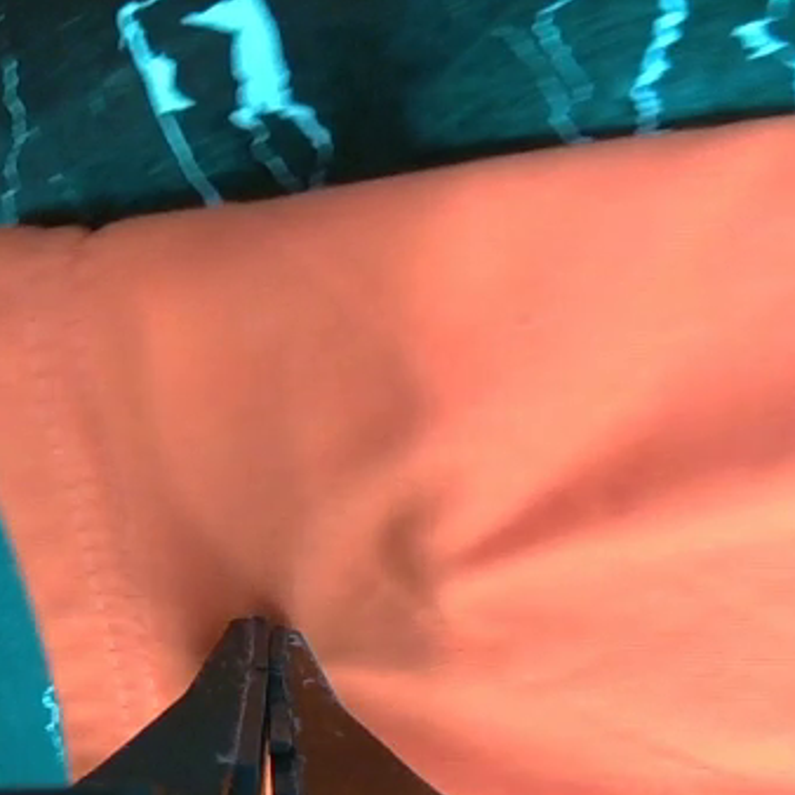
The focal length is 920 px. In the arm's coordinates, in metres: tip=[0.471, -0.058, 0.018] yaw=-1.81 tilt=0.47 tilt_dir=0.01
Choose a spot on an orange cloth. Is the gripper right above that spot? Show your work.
Orange cloth: pixel (617, 455)
Spot straight below the gripper: (275, 632)
Gap right in the picture ≈ 0.049 m
Gap up in the picture ≈ 0.035 m
Picture right, in the arm's axes = (cos(yaw), sin(yaw)) = (cos(-1.81), sin(-1.81)) = (-0.237, -0.972)
Picture up, in the arm's axes = (-sin(yaw), cos(yaw)) = (0.972, -0.237)
Move = gap right * picture right + gap up * picture up = 0.049 * (-0.237, -0.972) + 0.035 * (0.972, -0.237) = (0.022, -0.056) m
Goal = tip + move = (0.471, -0.058) + (0.022, -0.056) = (0.493, -0.114) m
Distance to move = sqrt(0.022^2 + (-0.056)^2) = 0.060 m
Lined up (within 0.02 m)? 0.060 >= 0.02, so no
